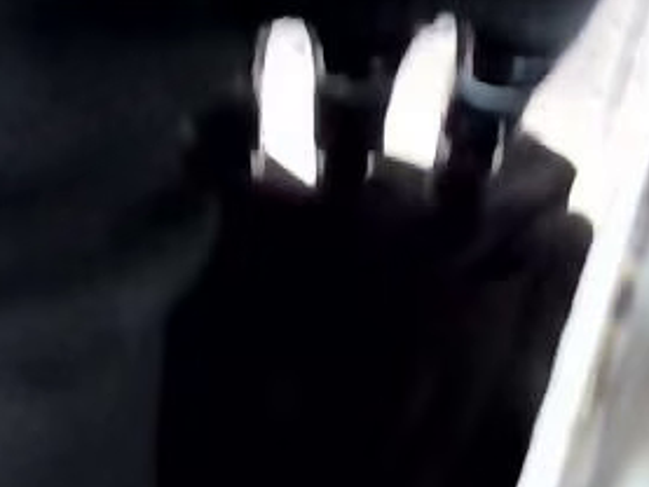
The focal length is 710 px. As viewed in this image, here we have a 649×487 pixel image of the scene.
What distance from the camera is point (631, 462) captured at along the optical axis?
0.290ft

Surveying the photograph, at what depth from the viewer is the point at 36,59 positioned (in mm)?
42

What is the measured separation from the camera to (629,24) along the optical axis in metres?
0.09

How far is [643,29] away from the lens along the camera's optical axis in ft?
0.28

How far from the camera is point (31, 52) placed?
41 millimetres

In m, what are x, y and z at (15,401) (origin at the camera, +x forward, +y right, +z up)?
(0.050, -0.022, -0.011)

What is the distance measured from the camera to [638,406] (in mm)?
92

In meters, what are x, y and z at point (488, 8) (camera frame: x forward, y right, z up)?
(0.072, 0.016, 0.022)

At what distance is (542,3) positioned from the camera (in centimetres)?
7.3

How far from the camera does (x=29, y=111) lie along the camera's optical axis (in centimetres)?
4.3

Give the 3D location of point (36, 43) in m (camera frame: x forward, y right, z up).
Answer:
(0.041, -0.016, 0.011)

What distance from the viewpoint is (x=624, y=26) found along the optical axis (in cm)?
9.6

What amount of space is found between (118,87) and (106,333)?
17mm
